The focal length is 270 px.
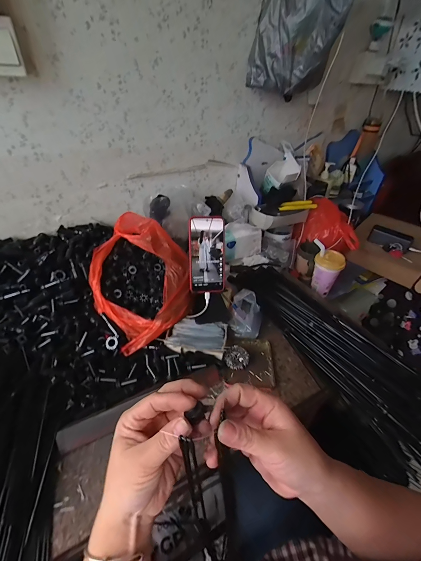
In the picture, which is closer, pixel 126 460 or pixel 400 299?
pixel 126 460

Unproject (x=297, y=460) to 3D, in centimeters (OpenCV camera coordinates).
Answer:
(7.2, 15.0, 22.1)

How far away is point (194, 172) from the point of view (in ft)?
2.885

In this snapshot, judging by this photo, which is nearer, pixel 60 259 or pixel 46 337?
pixel 46 337

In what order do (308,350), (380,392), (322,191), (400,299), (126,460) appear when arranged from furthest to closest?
(400,299)
(322,191)
(308,350)
(380,392)
(126,460)

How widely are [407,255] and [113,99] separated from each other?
3.354 ft

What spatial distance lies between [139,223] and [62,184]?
258 mm

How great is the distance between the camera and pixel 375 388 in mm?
491

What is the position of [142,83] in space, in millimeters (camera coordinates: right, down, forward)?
(-169, -494, 665)

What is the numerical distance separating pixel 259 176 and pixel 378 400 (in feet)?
2.593

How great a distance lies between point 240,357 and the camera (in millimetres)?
563

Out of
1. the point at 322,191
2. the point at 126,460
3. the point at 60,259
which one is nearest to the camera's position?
the point at 126,460

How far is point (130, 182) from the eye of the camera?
0.782 m

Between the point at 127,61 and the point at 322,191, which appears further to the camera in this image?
the point at 322,191

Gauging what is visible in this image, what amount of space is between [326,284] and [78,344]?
68.2 centimetres

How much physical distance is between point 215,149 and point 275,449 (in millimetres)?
856

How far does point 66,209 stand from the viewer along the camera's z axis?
0.735 meters

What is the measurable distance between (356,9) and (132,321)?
123.9cm

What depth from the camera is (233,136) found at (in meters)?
0.865

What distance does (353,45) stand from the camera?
0.962m

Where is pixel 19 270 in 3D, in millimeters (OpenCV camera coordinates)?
(-456, -24, 635)

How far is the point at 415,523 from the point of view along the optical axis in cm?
24.7

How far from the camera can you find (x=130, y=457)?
22.4 cm
